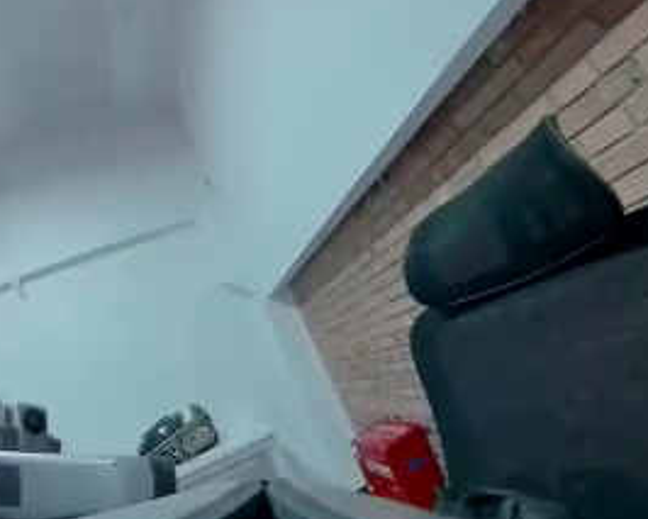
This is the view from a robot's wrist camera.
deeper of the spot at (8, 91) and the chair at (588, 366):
the spot at (8, 91)
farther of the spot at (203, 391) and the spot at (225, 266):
the spot at (225, 266)
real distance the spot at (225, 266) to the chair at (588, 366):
217 centimetres
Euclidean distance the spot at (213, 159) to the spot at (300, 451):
192 centimetres
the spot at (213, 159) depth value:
229 centimetres
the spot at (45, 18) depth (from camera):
151 centimetres
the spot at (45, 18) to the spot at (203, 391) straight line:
234 centimetres
